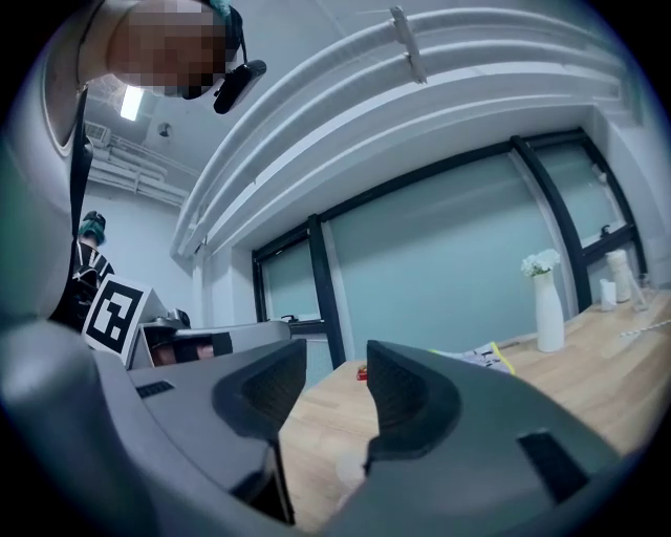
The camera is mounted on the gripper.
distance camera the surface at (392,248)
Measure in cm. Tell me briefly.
Looking through the camera, the surface at (392,248) is about 96.0cm away.

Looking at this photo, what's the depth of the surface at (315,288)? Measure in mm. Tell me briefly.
The range from the camera to the surface at (315,288) is 1211mm.

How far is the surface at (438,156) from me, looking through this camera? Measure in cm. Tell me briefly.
The surface at (438,156) has a depth from the camera of 76.7cm.

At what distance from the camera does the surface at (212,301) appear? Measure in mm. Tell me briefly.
The surface at (212,301) sits 1585mm from the camera.

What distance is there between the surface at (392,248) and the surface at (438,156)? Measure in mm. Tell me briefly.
The distance from the surface at (392,248) to the surface at (438,156) is 656mm.

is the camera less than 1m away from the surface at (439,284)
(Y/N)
Y

